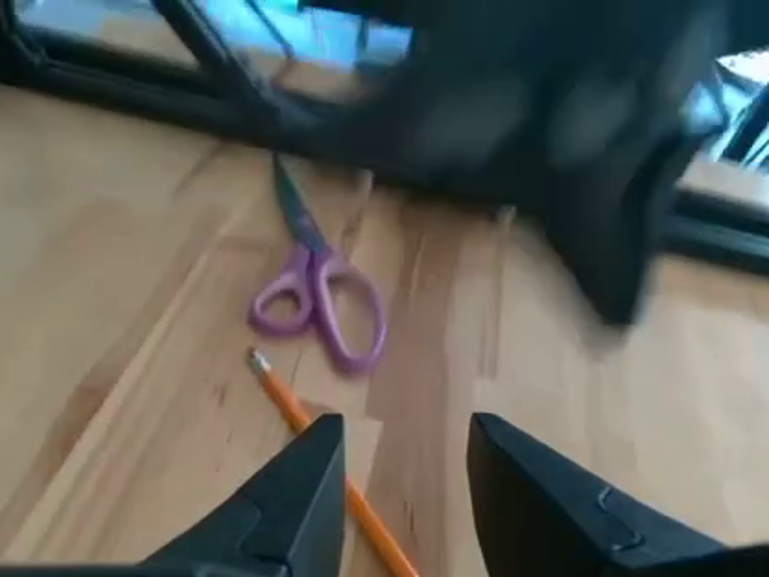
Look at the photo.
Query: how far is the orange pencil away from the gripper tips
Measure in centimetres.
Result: About 19.9 cm.
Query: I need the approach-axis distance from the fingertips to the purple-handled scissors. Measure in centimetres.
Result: About 25.3 cm.
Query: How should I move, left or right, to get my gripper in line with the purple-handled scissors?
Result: Left.
